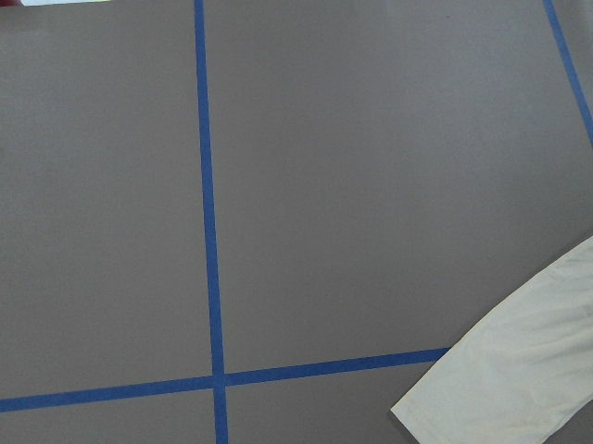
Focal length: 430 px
the point at (258, 368) z-depth (m): 0.368
deeper of the point at (23, 360) and the point at (276, 98): point at (276, 98)
the point at (268, 353) vs the point at (25, 21) farther: point at (25, 21)
